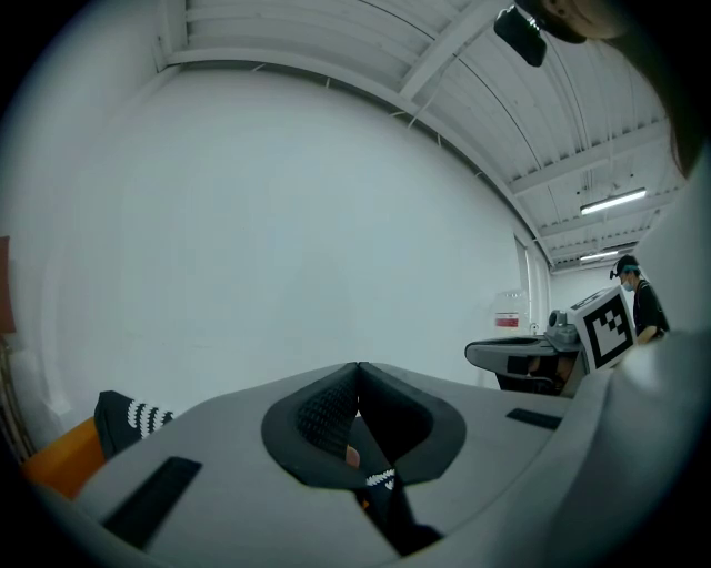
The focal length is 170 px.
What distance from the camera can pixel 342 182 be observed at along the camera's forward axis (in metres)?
0.780

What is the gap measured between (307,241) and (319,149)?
0.545 meters

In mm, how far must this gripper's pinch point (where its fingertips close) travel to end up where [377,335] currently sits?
671

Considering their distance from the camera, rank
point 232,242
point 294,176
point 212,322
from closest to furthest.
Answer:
point 212,322
point 232,242
point 294,176

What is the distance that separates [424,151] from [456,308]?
4.290 feet

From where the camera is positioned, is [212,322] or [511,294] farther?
[511,294]

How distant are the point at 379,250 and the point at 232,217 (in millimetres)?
659

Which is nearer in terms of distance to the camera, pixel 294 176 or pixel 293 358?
pixel 293 358

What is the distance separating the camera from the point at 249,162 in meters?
0.595

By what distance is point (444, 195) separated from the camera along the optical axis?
116.0cm

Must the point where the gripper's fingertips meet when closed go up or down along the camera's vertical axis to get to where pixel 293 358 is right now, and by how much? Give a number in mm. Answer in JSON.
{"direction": "down", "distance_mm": 245}

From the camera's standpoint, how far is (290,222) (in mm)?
649

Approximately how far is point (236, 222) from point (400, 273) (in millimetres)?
777

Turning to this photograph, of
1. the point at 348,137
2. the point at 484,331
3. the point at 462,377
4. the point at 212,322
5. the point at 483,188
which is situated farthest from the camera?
the point at 483,188

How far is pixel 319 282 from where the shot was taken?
66.8cm

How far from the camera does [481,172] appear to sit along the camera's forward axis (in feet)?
5.131

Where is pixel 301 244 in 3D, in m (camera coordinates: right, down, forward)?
(-0.223, -0.146, 0.658)

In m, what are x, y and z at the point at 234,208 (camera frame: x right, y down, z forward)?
(-0.486, -0.291, 0.558)

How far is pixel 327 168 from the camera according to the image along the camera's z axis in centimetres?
75.5

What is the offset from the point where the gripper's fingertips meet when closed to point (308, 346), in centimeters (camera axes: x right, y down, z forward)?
(-19.5, 20.4, 50.4)

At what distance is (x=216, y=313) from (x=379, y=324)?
66.4 cm

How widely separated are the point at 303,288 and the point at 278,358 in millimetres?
284

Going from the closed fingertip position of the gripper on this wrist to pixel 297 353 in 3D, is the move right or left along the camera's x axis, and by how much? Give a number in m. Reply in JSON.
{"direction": "left", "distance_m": 0.234}

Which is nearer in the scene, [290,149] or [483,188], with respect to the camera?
[290,149]

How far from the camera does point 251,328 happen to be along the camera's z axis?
53.7 centimetres

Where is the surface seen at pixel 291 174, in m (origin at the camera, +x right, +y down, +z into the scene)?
(-0.299, -0.488, 0.673)

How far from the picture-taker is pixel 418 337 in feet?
2.779
